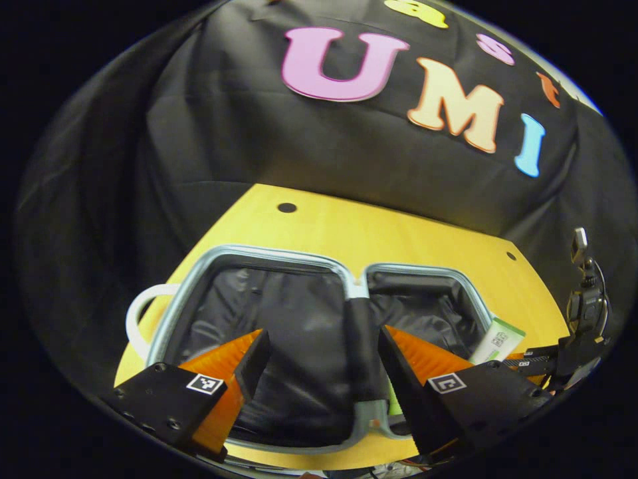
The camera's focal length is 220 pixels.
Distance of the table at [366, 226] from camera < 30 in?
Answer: Yes
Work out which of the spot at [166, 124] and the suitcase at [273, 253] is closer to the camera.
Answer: The suitcase at [273, 253]
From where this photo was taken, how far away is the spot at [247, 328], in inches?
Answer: ~9.3 in
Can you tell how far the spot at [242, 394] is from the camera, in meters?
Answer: ~0.065 m
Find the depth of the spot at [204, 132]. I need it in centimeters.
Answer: ~53.7 cm
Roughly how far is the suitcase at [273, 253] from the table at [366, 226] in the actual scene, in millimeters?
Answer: ~330 mm
